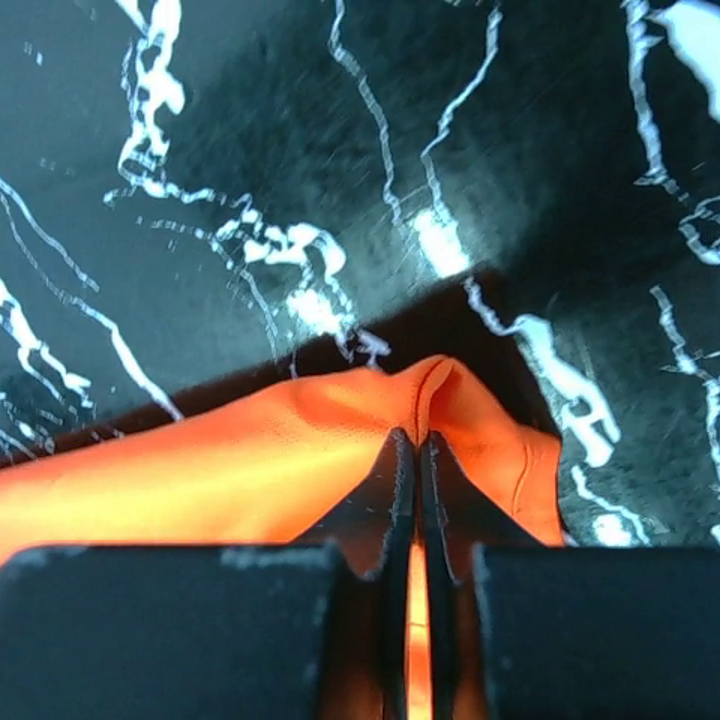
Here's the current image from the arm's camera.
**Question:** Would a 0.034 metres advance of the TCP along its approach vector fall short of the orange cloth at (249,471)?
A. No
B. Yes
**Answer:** A

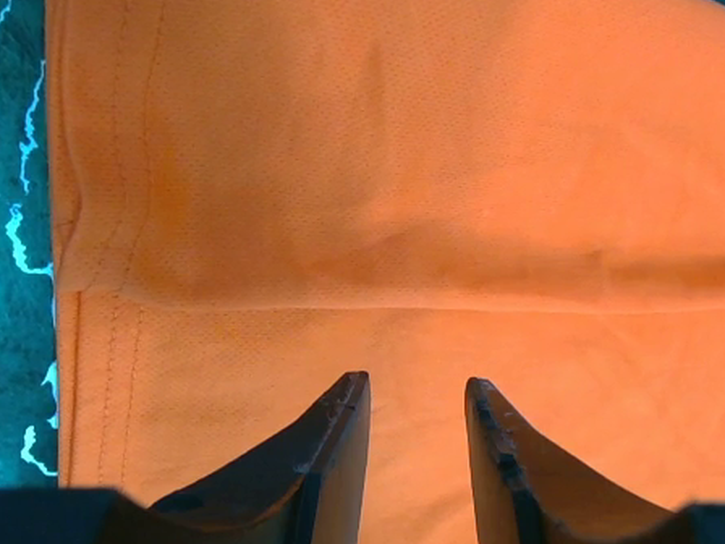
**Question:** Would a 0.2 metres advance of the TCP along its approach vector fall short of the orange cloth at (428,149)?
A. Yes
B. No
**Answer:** B

